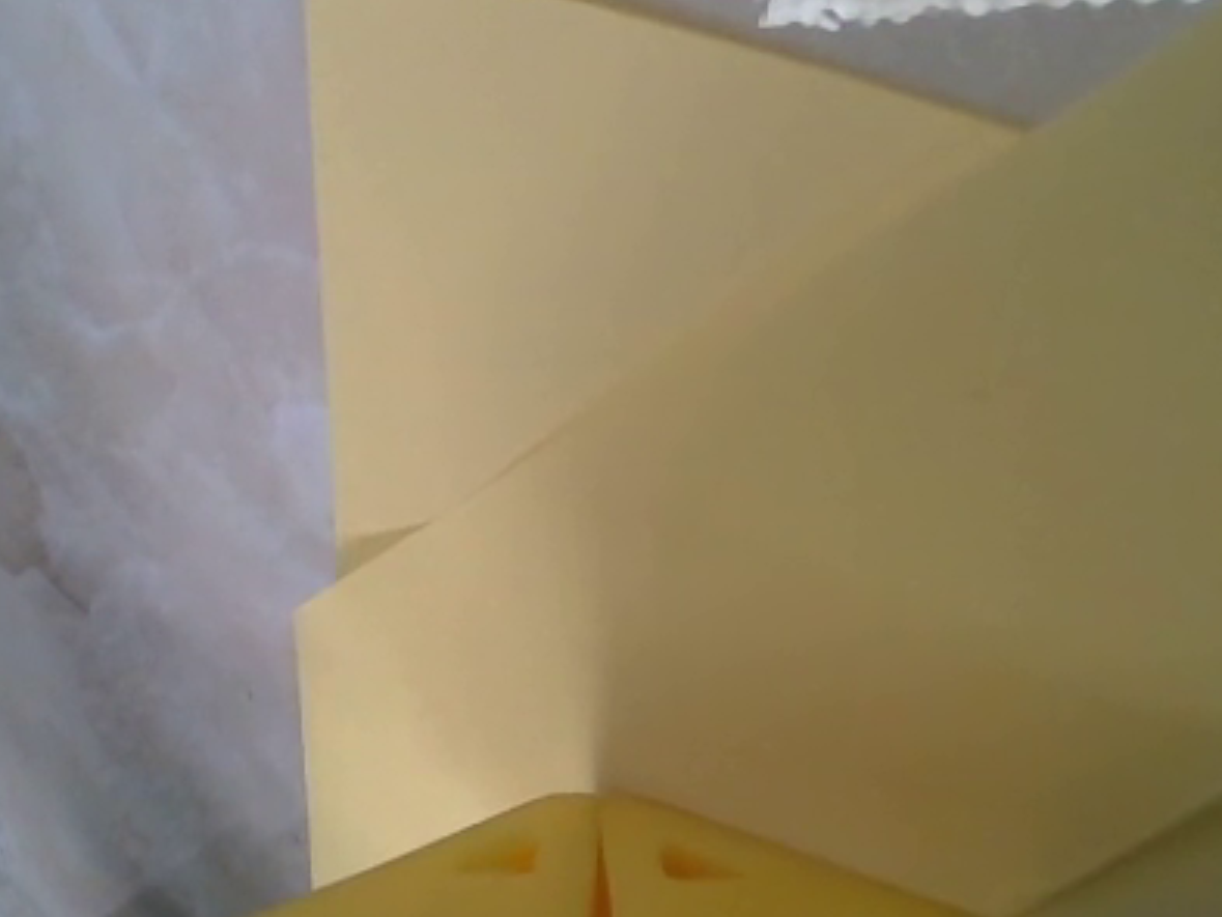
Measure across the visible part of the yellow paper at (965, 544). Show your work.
Real size ≈ 3.2 cm
Edges: (806, 283), (1146, 840)
Size in pixels = √((1146 - 806)² + (840 - 283)²) = 653 px
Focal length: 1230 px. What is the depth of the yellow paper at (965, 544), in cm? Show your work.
Depth = focal length × real size / size in pixels = 1230 × 3.2 / 653 = 6.0 cm
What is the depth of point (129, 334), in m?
0.123
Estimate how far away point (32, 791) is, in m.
0.217
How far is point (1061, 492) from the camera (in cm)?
5.6
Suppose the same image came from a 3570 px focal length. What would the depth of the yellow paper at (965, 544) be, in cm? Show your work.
Depth = focal length × real size / size in pixels = 3570 × 3.2 / 653 = 17.5 cm
